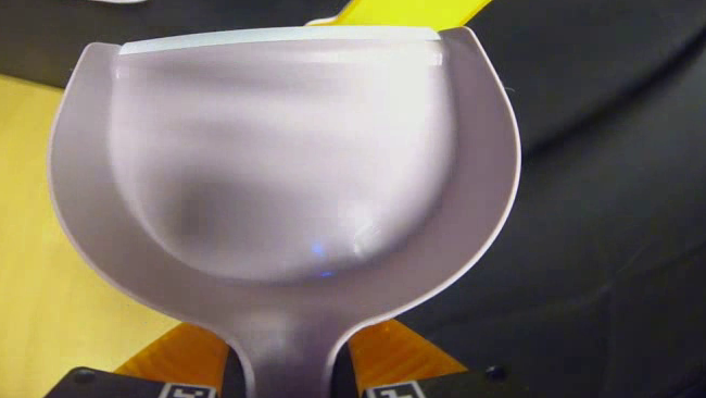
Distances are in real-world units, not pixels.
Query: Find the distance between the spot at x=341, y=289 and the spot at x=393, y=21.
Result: Roughly 9.6 inches.
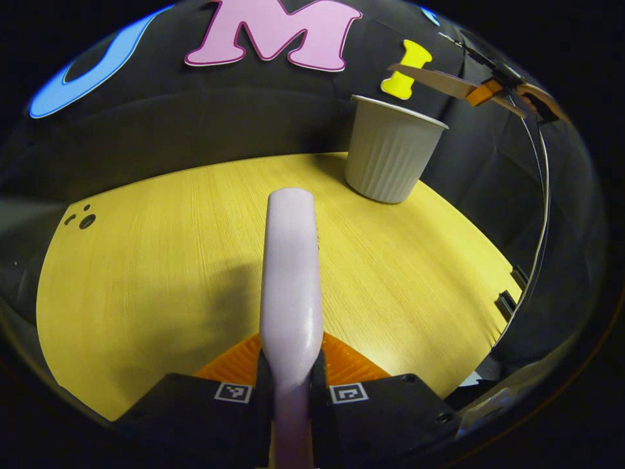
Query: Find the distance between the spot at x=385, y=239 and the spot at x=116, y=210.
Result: Roughly 22.7 inches.
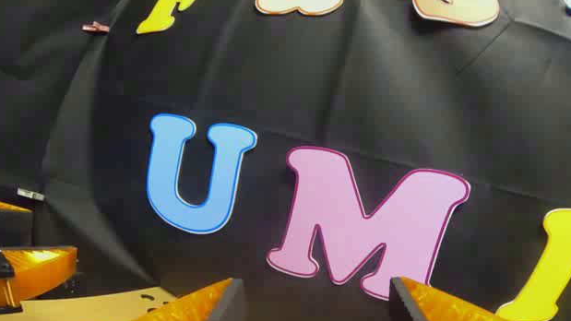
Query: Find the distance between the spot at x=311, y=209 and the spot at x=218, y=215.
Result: Roughly 8.4 inches.
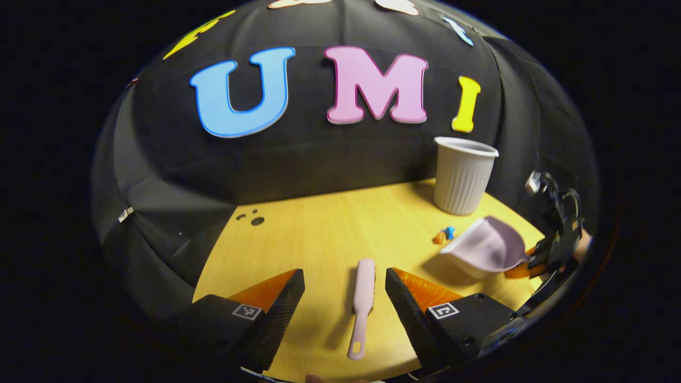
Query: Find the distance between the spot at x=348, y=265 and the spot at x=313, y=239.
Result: Roughly 5.6 inches.
